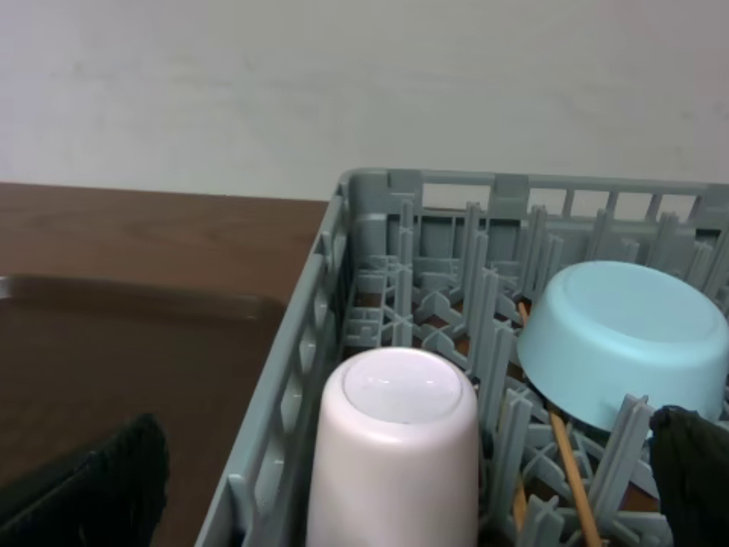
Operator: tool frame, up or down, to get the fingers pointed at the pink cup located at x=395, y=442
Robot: In the gripper frame, pointing straight at the pink cup located at x=395, y=442 requires the gripper to move down.
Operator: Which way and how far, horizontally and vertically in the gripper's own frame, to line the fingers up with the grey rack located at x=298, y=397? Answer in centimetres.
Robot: The alignment correction needed for the grey rack located at x=298, y=397 in gripper coordinates is 5.0 cm left and 8.7 cm down.
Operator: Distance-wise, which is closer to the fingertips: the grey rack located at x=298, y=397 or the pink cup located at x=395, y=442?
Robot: It would be the pink cup.
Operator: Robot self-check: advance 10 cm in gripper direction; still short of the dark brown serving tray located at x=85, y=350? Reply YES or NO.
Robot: YES
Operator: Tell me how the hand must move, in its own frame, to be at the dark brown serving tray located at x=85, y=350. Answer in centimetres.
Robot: Move the gripper 23.2 cm left, 13.2 cm down and 23.1 cm forward.
